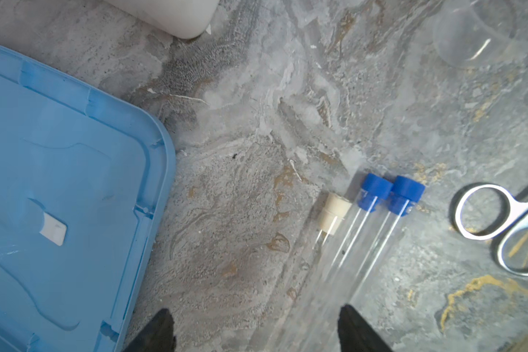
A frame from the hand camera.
### How far should I advance the hand so its fingertips are level with the scissors at (522,209)? Reply in plain English.
For the fingertips to be even with the scissors at (522,209), the arm must advance 5.2 centimetres.

### How much up-down offset separates the blue lid at (45,163) from the TCP's approach line in the tool frame? Reply in plain English.
To line the gripper up with the blue lid at (45,163) in its own frame, it must move 0.6 centimetres up.

### State the up/down offset of the scissors at (522,209) from the gripper's pointing line in the gripper frame. Reply in plain English.
In the tool frame, the up-or-down offset from the tool line to the scissors at (522,209) is 1.3 centimetres up.

